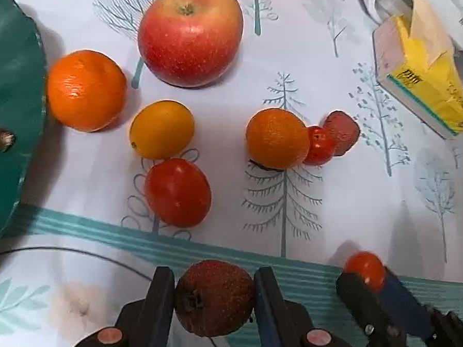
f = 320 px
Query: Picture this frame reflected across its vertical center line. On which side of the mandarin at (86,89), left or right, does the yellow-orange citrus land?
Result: left
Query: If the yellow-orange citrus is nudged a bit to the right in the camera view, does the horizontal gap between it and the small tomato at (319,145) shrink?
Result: yes
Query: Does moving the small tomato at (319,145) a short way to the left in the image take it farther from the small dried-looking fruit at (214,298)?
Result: no
